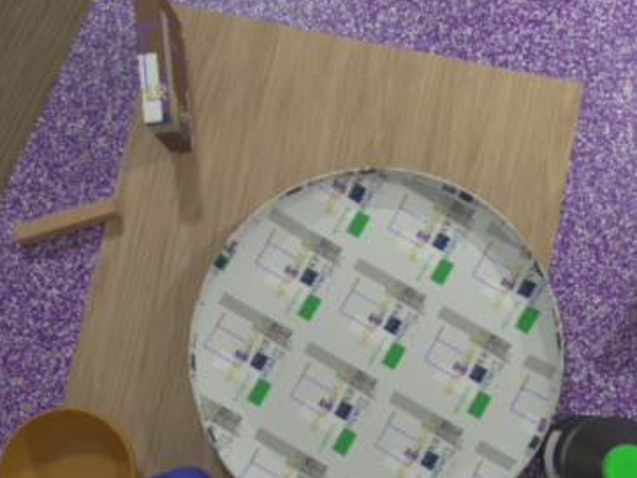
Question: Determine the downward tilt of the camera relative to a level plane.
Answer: Approx. 79 degrees

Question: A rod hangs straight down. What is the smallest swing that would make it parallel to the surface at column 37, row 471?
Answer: Approx. 51 degrees

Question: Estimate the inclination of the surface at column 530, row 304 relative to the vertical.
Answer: Approx. 63 degrees

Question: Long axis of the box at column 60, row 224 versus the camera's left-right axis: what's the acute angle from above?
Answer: Approx. 16 degrees

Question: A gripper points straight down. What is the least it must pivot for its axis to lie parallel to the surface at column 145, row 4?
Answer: Approx. 90 degrees

